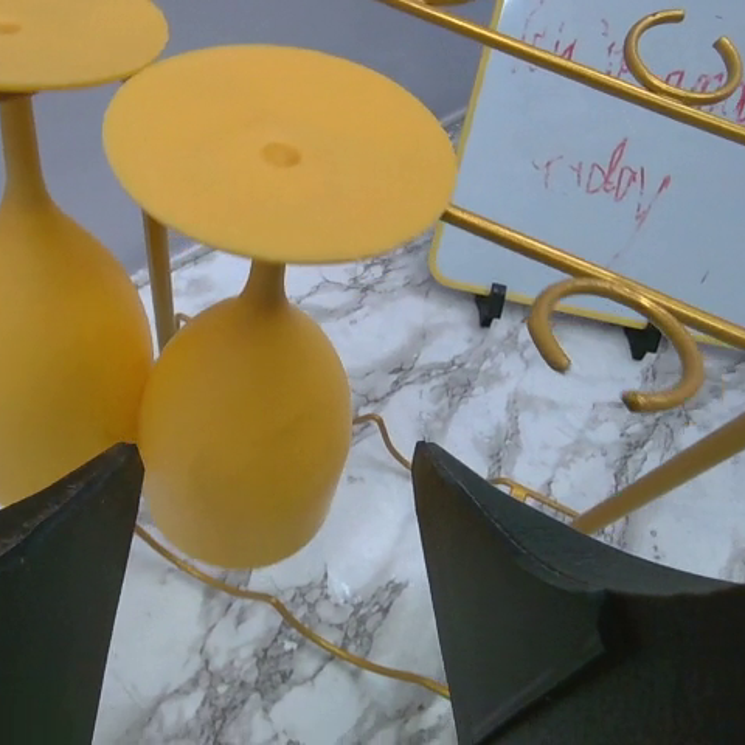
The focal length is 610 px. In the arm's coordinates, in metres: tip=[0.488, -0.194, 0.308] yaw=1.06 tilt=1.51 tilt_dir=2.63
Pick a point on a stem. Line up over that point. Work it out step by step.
Stem: pixel (25, 179)
Spot straight below the gripper: (235, 677)
Error right in the picture ≈ -0.074 m
Error up in the picture ≈ 0.071 m
Picture right, in the arm's axes = (cos(yaw), sin(yaw)) = (cos(1.06), sin(1.06)) = (0.489, 0.872)
Picture up, in the arm's axes = (-sin(yaw), cos(yaw)) = (-0.872, 0.489)
Move = error right * picture right + error up * picture up = -0.074 * (0.489, 0.872) + 0.071 * (-0.872, 0.489) = (-0.098, -0.030) m
Goal = tip + move = (0.488, -0.194) + (-0.098, -0.030) = (0.390, -0.224) m
Distance to move = sqrt((-0.098)^2 + (-0.030)^2) = 0.102 m
Lined up to begin with (within 0.02 m)? 0.102 >= 0.02, so no
